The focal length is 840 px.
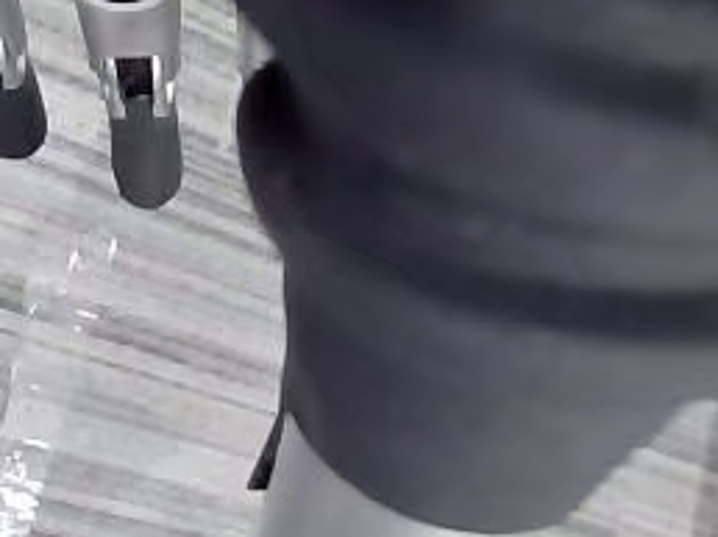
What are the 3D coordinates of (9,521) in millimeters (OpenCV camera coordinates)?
(-251, 183, 573)

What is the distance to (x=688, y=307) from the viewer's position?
0.058 meters

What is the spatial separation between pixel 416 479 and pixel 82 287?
58.7 cm

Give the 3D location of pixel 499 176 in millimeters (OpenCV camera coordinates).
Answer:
(8, -5, 52)

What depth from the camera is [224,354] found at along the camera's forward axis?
667mm

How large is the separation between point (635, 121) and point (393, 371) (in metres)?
0.023

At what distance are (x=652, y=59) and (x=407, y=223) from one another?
0.053 feet

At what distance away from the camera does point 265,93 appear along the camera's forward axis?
0.212ft

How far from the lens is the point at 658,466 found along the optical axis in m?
0.880

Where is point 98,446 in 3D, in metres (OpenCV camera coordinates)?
(-0.196, 0.135, 0.610)

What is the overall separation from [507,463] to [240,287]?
2.045 ft

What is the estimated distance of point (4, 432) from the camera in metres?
0.576

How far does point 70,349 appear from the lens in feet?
1.987

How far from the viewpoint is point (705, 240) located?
5.5 centimetres

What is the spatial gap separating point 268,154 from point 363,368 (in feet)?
0.056

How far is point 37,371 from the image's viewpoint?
1.942 feet

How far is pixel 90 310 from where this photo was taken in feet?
2.020
